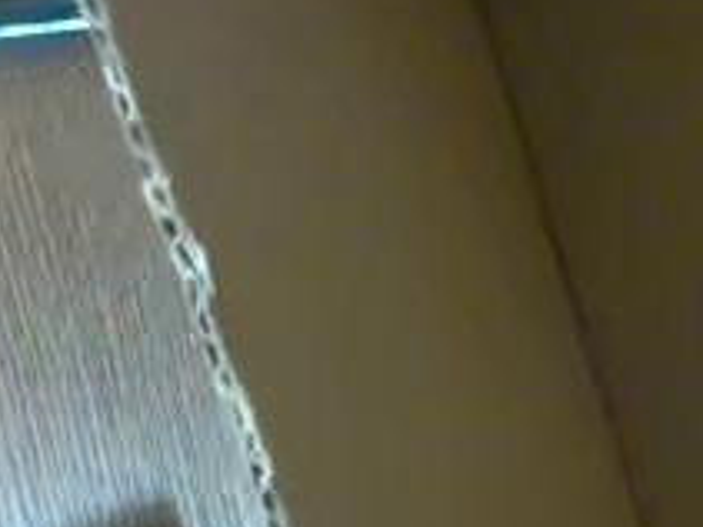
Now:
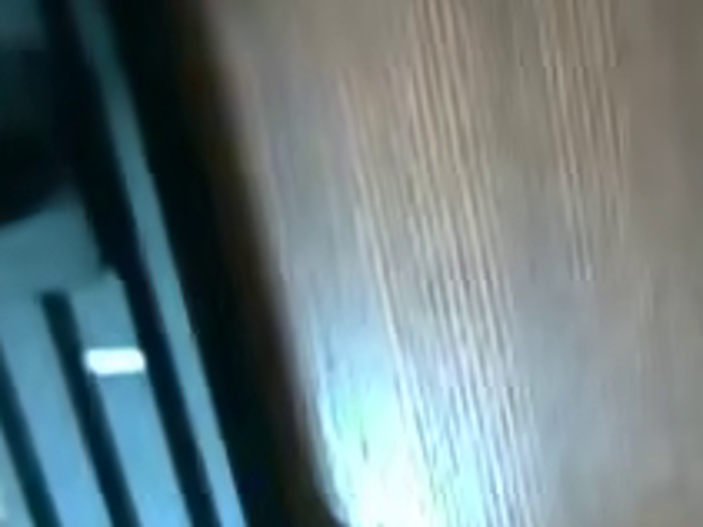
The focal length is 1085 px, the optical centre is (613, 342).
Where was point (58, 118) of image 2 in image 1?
out of view
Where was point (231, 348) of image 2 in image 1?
out of view
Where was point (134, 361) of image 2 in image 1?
out of view
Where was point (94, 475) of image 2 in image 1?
out of view
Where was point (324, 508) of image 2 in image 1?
out of view
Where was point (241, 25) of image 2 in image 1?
out of view
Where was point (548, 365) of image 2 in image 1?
out of view
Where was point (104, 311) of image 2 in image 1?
out of view
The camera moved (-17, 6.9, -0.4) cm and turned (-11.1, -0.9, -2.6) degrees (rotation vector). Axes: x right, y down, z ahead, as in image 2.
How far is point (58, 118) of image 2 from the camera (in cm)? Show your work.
Match in image 1: out of view, so can't triangulate
Estimated depth ≈ 20.7 cm
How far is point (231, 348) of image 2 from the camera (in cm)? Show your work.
Match in image 1: out of view, so can't triangulate
Estimated depth ≈ 23.4 cm
